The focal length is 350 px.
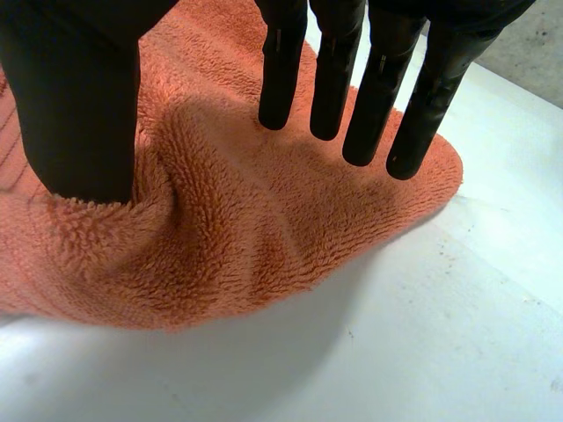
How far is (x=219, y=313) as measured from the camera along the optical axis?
0.350 feet

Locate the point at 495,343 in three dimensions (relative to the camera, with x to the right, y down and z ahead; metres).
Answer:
(0.094, 0.058, 0.148)

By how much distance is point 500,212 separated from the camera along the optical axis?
23.2 cm

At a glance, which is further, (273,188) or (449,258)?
(449,258)

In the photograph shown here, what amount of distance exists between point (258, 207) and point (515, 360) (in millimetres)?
126

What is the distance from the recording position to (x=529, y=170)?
0.304 m

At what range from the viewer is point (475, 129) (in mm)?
334

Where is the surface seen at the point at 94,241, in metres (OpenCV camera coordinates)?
(-0.052, 0.009, 0.098)

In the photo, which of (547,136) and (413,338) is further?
(547,136)

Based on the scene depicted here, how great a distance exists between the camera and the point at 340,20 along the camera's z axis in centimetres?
11.4

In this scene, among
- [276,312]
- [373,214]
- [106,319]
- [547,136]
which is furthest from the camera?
[547,136]

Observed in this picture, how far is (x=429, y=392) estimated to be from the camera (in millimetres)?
122

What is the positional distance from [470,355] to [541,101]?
1.848 feet

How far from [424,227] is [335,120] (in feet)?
0.273

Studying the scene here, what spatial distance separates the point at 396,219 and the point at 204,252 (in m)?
0.097

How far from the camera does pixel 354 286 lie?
0.147 meters

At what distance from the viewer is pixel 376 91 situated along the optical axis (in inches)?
4.85

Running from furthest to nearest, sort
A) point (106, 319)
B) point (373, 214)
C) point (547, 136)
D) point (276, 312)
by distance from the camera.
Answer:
point (547, 136), point (373, 214), point (276, 312), point (106, 319)

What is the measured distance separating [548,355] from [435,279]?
0.182 feet

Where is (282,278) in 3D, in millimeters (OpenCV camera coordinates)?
(1, 24, 119)

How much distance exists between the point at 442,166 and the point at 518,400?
0.376 feet

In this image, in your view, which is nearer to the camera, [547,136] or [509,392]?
[509,392]

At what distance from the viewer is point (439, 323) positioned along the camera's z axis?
0.480ft
